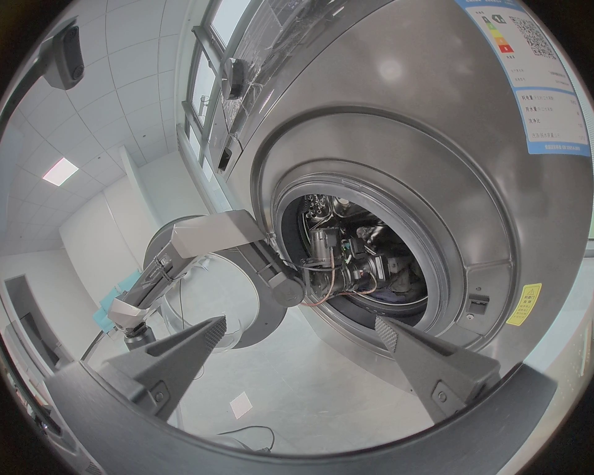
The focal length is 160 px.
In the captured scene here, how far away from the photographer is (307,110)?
125mm

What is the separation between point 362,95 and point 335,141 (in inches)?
1.97

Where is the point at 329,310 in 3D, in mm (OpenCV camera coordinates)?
(80, 181, 373)

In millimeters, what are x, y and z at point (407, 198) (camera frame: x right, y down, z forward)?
(91, -32, 116)

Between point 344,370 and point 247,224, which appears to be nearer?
point 247,224

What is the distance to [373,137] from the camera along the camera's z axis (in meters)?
0.10

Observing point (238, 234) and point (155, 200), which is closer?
point (238, 234)

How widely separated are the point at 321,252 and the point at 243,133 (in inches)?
8.75

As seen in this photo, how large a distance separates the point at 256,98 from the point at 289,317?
92.8 cm

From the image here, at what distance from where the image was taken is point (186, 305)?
1.291 feet

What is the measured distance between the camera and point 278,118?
6.04 inches

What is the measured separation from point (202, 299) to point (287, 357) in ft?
1.55

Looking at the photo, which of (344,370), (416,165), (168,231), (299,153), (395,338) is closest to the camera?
(395,338)

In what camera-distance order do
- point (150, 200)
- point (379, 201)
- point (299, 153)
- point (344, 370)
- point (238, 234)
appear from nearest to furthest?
1. point (379, 201)
2. point (299, 153)
3. point (238, 234)
4. point (344, 370)
5. point (150, 200)

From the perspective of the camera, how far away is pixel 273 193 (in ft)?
0.88

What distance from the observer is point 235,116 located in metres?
0.19

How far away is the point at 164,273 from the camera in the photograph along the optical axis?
234 millimetres

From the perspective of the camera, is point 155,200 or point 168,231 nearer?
point 168,231

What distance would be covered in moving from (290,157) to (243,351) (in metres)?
0.94

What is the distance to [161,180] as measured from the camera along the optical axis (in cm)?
286.7

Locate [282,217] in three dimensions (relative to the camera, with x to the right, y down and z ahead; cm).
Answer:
(-2.6, -3.5, 28.5)

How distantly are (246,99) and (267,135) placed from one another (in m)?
0.06

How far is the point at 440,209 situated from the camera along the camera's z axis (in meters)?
0.10
